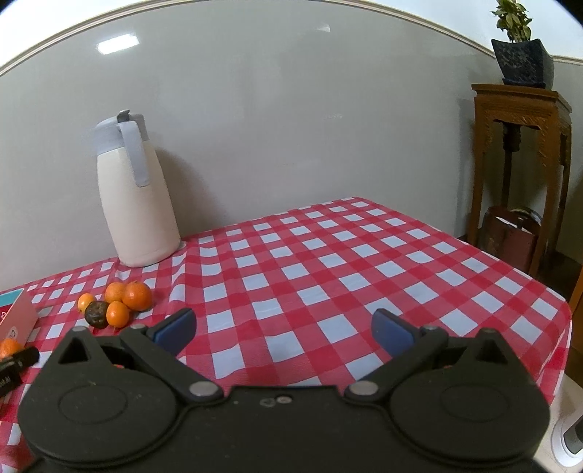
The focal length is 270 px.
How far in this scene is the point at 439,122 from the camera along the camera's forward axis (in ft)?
2.24

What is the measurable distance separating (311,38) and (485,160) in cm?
63.0

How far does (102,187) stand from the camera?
0.37m

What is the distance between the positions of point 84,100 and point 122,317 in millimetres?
462

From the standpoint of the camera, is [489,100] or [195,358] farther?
[489,100]

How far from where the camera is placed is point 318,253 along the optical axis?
400 millimetres

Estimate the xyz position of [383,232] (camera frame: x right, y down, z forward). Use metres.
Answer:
(0.168, -0.025, 0.432)

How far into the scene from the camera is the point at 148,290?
0.31m

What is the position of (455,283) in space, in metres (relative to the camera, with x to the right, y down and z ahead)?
(0.206, 0.043, 0.278)

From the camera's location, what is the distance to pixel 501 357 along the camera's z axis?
0.06 meters

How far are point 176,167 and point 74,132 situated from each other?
0.26 m

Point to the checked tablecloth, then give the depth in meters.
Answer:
[328,262], 0.372 meters

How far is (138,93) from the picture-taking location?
0.43 meters

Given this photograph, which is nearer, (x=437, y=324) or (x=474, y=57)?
(x=437, y=324)

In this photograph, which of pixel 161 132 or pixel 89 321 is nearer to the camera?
pixel 89 321

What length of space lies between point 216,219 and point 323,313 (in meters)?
0.38

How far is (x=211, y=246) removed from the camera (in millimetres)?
469

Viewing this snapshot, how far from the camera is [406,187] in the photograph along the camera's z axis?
0.72 metres

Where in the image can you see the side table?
[521, 106]
